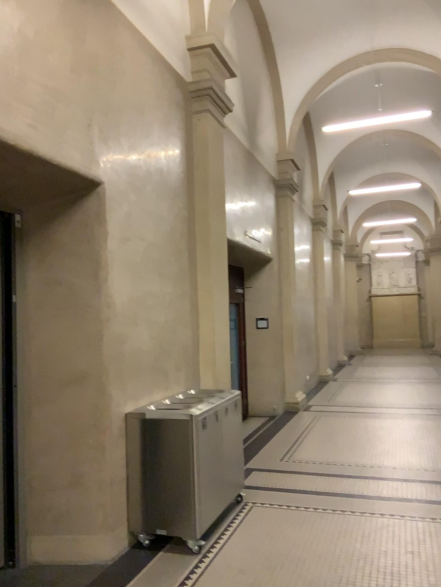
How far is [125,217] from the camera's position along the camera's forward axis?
4.13m

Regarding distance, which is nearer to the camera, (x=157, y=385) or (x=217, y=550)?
(x=217, y=550)

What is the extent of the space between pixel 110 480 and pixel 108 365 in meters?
0.84

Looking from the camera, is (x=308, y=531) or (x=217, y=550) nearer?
(x=217, y=550)

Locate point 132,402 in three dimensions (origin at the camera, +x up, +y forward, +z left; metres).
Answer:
(-0.87, 4.15, 0.70)

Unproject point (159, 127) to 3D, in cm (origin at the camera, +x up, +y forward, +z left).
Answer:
(156, 484, 57)

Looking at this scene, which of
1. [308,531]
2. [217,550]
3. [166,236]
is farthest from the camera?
[166,236]

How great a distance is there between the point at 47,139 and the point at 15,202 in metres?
0.68

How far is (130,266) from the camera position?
4.16 meters

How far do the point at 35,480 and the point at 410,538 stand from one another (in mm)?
2767

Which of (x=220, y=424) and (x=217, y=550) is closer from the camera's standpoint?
(x=217, y=550)

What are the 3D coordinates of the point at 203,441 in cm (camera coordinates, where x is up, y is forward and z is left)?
(-112, 394, 13)

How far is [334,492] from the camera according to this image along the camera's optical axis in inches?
187

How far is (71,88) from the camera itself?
3.48 meters

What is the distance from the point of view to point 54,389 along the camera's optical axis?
3.75 m

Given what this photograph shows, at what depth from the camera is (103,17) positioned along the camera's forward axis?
396 centimetres

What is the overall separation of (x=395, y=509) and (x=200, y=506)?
1705 millimetres

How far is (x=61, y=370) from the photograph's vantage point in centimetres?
376

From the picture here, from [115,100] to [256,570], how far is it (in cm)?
357

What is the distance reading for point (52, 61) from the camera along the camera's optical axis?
329cm

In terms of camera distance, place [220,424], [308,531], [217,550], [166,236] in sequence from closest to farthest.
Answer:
[217,550]
[308,531]
[220,424]
[166,236]

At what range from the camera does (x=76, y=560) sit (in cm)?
366

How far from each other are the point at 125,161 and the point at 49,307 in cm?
132
